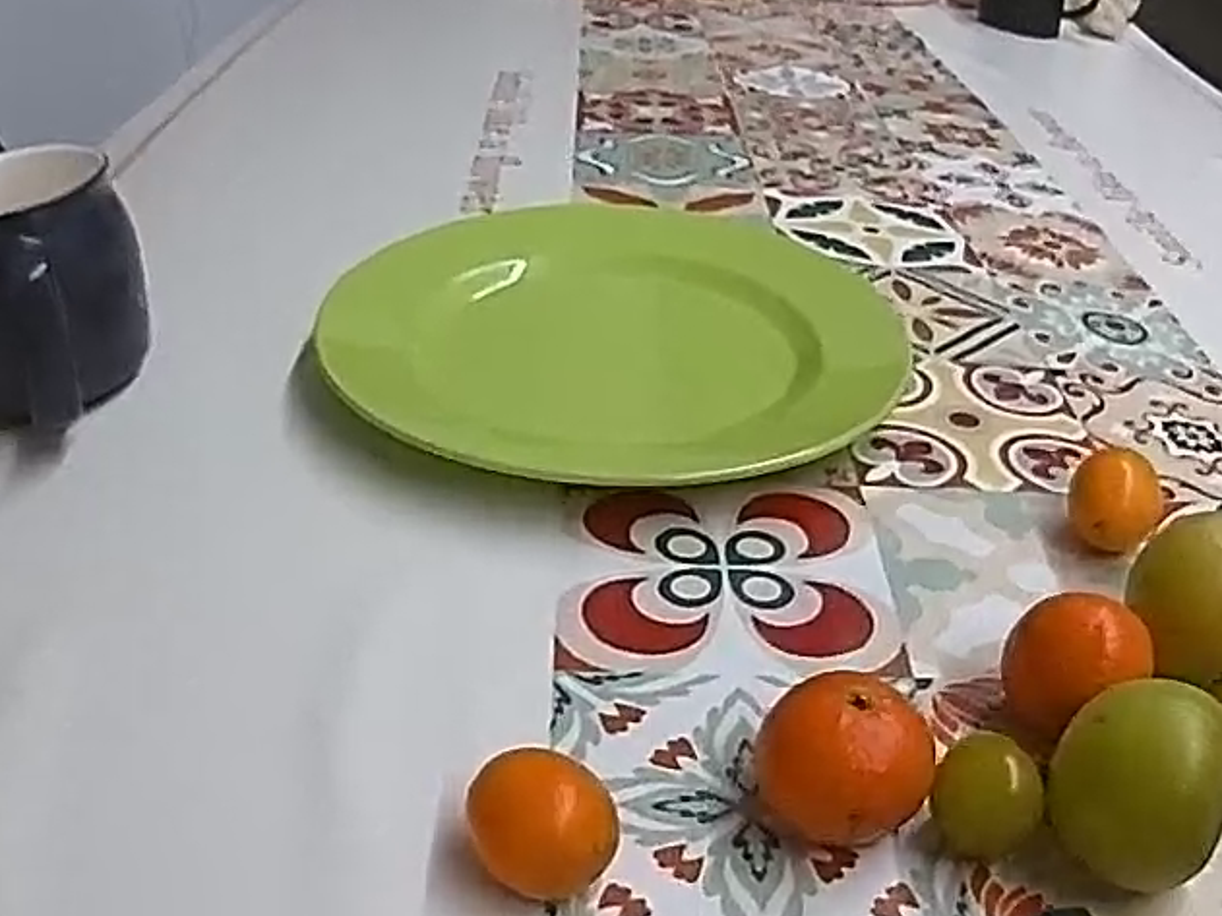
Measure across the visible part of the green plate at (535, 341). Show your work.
True size ~ 21.7 cm
Edges: (314, 344), (907, 344)
Size in pixels = 907 - 314 = 593 px
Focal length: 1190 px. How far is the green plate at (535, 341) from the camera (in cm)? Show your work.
Distance from the camera = focal length * true size / size in pixels = 1190 * 21.7 / 593 = 43.5 cm
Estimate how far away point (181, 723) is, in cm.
30.2
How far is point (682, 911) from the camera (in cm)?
25.6
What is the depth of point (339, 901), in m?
0.26
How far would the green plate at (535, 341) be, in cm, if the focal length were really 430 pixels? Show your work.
Distance from the camera = focal length * true size / size in pixels = 430 * 21.7 / 593 = 15.7 cm
